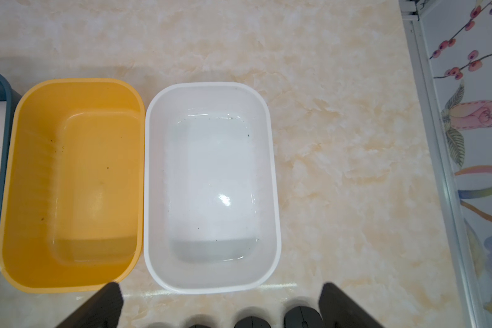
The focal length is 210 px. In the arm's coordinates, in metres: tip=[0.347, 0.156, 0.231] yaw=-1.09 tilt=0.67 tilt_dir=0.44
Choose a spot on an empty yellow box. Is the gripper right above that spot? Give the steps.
Empty yellow box: pixel (10, 200)
Going straight down, the gripper lands at: (216, 249)
Error right in the picture ≈ -0.247 m
Error up in the picture ≈ 0.056 m
Picture right, in the arm's axes = (cos(yaw), sin(yaw)) = (cos(-1.09), sin(-1.09)) = (0.462, -0.887)
Picture up, in the arm's axes = (-sin(yaw), cos(yaw)) = (0.887, 0.462)
Move = error right * picture right + error up * picture up = -0.247 * (0.462, -0.887) + 0.056 * (0.887, 0.462) = (-0.064, 0.245) m
Goal = tip + move = (0.347, 0.156) + (-0.064, 0.245) = (0.283, 0.401) m
Distance to move = sqrt((-0.064)^2 + 0.245^2) = 0.253 m
Lined up (within 0.02 m)? 0.253 >= 0.02, so no
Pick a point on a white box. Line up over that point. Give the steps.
White box: pixel (274, 194)
Going straight down, the gripper lands at: (216, 249)
Error right in the picture ≈ 0.070 m
Error up in the picture ≈ 0.068 m
Picture right, in the arm's axes = (cos(yaw), sin(yaw)) = (cos(-1.09), sin(-1.09)) = (0.462, -0.887)
Picture up, in the arm's axes = (-sin(yaw), cos(yaw)) = (0.887, 0.462)
Move = error right * picture right + error up * picture up = 0.070 * (0.462, -0.887) + 0.068 * (0.887, 0.462) = (0.093, -0.031) m
Goal = tip + move = (0.347, 0.156) + (0.093, -0.031) = (0.440, 0.125) m
Distance to move = sqrt(0.093^2 + (-0.031)^2) = 0.098 m
Lined up already (within 0.02 m)? 0.098 >= 0.02, so no
